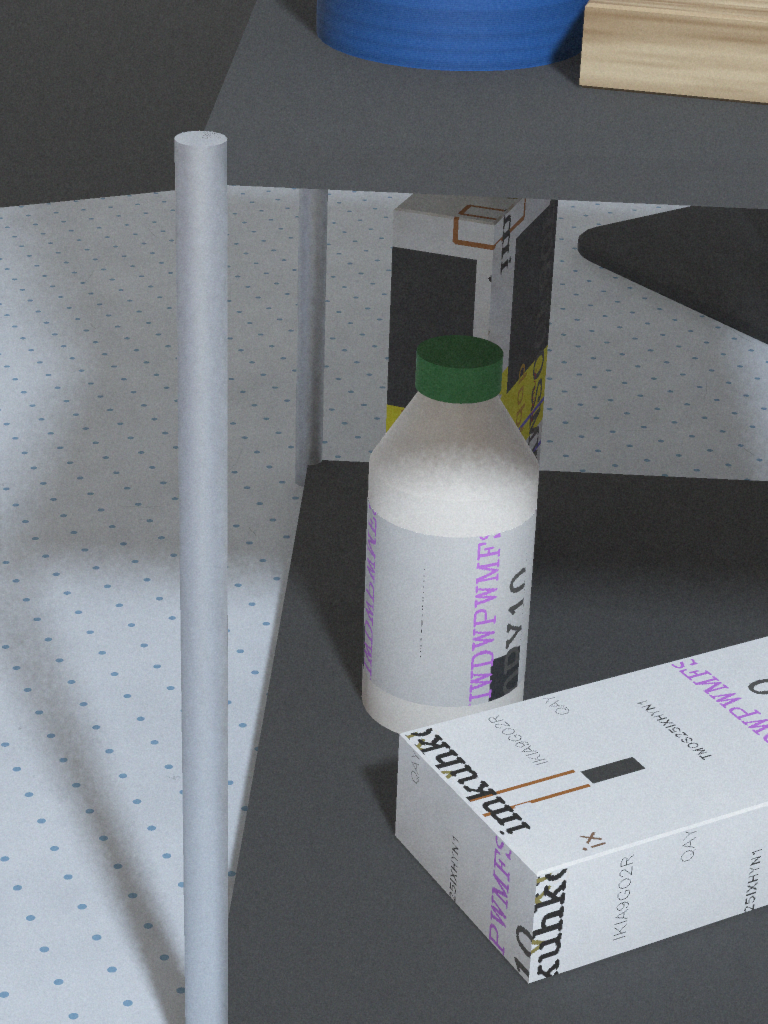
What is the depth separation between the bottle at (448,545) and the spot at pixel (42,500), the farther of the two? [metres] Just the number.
0.224

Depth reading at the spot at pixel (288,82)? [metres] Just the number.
0.558

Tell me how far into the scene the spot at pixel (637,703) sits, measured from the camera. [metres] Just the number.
0.730

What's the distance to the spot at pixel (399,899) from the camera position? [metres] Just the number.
0.698

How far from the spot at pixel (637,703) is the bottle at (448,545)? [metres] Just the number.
0.084

